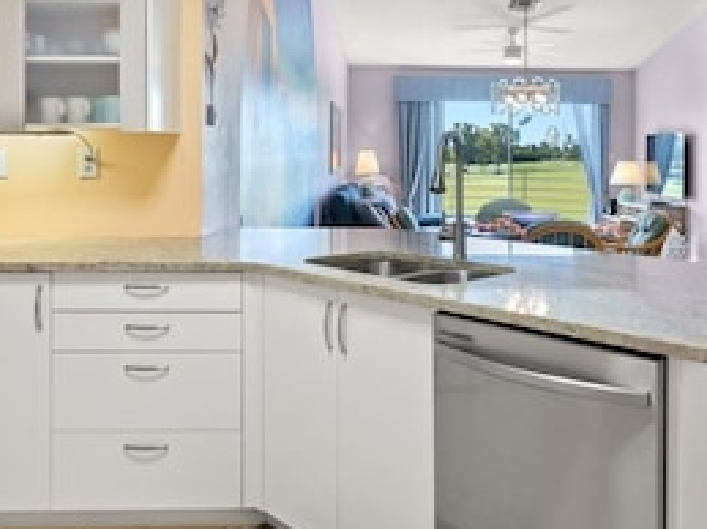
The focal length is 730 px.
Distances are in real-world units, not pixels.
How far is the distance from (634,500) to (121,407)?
5.18ft

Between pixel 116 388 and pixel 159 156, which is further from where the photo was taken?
pixel 159 156

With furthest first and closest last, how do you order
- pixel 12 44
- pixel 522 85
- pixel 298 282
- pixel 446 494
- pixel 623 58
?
pixel 623 58 → pixel 522 85 → pixel 12 44 → pixel 298 282 → pixel 446 494

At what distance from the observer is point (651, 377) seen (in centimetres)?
129

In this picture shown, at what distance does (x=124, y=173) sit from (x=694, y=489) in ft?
7.52

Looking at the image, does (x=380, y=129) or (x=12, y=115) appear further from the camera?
(x=380, y=129)

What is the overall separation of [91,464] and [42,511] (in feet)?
0.68

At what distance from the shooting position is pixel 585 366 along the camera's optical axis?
1.40m

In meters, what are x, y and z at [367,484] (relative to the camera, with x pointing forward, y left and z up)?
(2.00, -0.05, -0.55)

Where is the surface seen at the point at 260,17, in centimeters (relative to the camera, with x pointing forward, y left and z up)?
(395, 49, 137)

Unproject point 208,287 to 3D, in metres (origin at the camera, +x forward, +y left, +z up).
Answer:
(2.32, 0.42, -0.05)

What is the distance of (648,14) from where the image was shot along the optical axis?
694 cm

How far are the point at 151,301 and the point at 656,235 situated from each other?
3.40 metres

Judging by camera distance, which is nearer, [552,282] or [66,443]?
[552,282]

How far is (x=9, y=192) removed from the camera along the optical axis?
2932mm

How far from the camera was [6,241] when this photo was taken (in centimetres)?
281

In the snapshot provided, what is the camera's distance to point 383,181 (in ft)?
31.0

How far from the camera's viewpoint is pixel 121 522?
2489 mm

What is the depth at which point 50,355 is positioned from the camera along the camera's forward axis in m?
2.37

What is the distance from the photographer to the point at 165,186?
2.90 m

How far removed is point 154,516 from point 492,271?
129cm

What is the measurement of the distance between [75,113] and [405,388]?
157 cm

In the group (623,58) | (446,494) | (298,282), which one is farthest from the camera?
(623,58)
